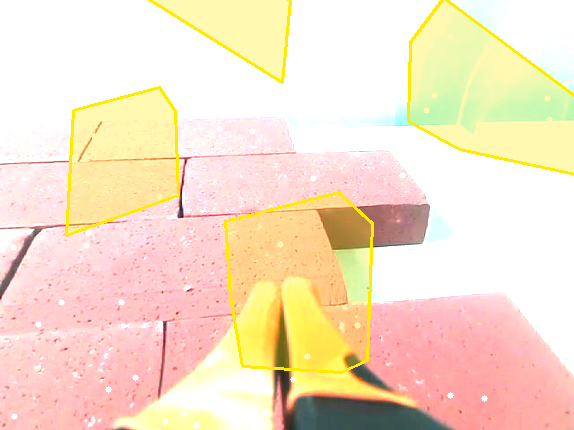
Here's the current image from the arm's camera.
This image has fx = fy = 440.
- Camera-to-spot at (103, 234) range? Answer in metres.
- 0.367m.
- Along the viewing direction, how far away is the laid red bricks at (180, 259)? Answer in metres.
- 0.343m.
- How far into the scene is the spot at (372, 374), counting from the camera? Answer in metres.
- 0.075m.
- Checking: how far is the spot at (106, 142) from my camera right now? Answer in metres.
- 0.516m.
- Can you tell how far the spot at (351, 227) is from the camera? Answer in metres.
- 0.427m.
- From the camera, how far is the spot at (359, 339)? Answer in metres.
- 0.278m.
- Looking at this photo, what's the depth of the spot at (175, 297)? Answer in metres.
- 0.309m.
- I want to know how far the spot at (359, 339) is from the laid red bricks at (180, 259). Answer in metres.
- 0.150m.
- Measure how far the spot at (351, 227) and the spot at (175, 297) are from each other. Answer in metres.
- 0.187m.
